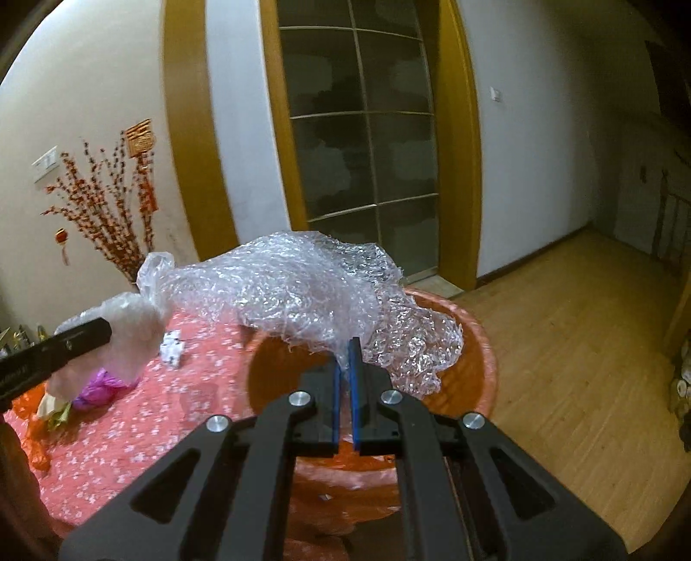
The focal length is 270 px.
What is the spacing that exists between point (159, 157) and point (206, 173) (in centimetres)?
19.4

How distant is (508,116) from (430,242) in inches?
39.58

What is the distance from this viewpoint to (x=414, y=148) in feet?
4.375

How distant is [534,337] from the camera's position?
1121mm

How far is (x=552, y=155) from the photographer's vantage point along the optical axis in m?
1.455

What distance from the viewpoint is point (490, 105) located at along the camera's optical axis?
1.074 meters

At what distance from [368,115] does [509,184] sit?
96.8 cm

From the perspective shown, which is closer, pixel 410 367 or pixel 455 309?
pixel 410 367

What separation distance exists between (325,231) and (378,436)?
4.319 ft

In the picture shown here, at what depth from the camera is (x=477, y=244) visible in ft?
4.603

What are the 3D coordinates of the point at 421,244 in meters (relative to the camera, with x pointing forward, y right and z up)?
(1.627, 0.495, 0.241)

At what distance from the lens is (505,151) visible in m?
1.238

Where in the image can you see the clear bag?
[133,324]

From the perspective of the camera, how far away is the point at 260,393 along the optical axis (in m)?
0.269

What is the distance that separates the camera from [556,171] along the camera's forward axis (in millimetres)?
1550

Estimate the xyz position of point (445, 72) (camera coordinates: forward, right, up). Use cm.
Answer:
(103.8, 55.8, 114.8)

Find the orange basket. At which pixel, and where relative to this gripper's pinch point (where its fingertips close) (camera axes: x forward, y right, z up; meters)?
[475,345], offset (0.136, 0.146, -0.034)

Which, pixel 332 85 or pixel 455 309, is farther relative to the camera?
pixel 332 85

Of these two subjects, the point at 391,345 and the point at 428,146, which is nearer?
the point at 391,345
